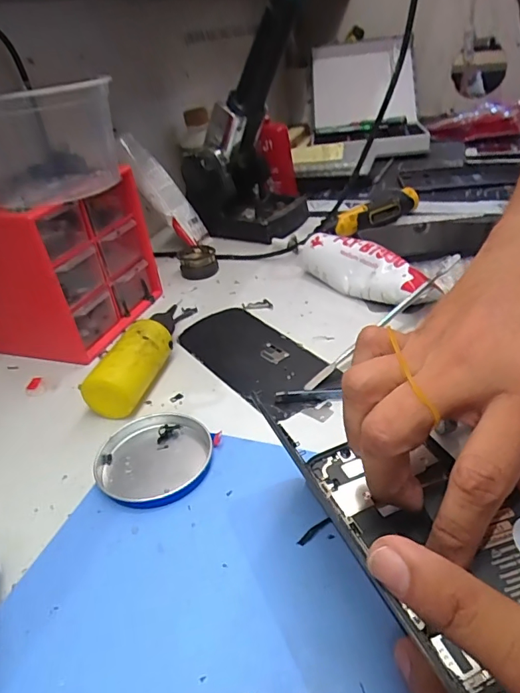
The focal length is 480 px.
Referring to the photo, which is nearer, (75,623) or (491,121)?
(75,623)

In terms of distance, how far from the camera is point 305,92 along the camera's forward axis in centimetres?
94.3

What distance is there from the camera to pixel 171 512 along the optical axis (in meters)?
0.245

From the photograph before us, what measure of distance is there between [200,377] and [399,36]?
1056mm

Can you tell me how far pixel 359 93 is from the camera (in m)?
1.009

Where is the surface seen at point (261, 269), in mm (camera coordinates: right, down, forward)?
(2, -78, 492)

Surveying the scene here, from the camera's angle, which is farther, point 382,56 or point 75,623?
point 382,56

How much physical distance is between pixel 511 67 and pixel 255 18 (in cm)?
51.2

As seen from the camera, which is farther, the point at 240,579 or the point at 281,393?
the point at 281,393

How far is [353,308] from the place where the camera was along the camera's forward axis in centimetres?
41.4

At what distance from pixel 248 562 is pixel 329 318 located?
0.231 meters

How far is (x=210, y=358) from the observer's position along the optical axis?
14.47 inches

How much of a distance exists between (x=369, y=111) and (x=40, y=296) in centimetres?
89.4

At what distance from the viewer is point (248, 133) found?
1.751 ft

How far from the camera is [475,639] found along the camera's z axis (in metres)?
0.109

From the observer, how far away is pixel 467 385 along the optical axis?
0.189 meters

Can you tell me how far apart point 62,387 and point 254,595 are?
0.228 metres

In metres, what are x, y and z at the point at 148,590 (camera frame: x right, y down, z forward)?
(-0.050, 0.110, 0.211)

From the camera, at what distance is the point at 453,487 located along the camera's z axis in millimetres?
183

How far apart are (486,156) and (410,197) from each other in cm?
26.3

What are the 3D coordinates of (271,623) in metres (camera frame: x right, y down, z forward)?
(0.005, 0.115, 0.192)

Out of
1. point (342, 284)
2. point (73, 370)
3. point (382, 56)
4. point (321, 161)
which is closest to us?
point (73, 370)

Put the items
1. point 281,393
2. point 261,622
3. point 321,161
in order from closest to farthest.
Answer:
point 261,622
point 281,393
point 321,161
